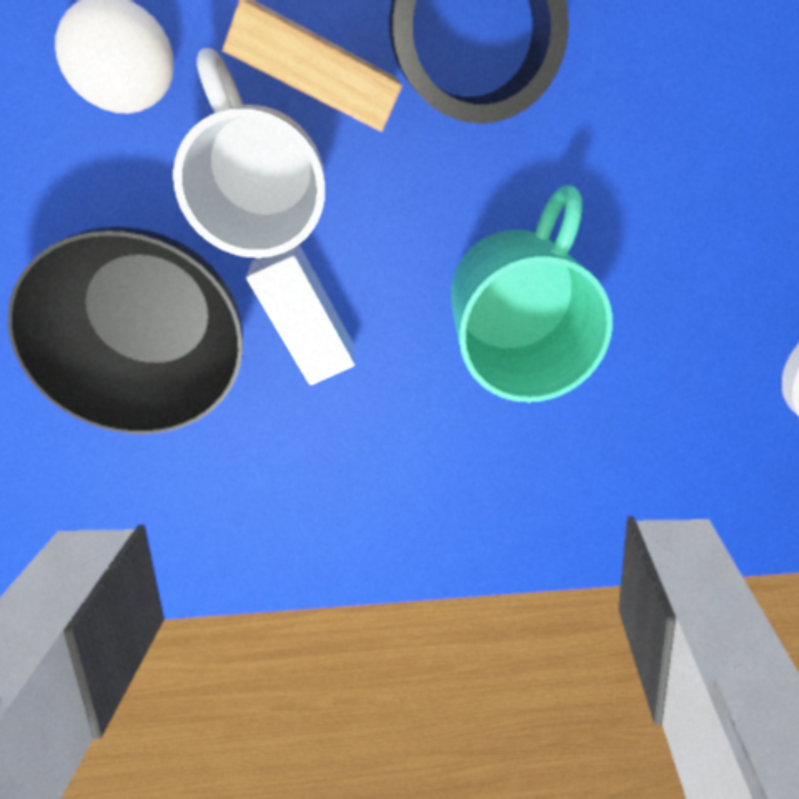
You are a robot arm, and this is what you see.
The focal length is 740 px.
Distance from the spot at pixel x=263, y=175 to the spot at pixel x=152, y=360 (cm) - 15 centimetres
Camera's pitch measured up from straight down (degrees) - 28 deg
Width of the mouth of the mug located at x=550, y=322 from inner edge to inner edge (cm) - 9 centimetres
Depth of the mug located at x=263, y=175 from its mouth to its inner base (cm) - 6 centimetres
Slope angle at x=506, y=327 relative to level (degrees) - 0 deg
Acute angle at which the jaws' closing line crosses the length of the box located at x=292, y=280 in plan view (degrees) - 68 deg
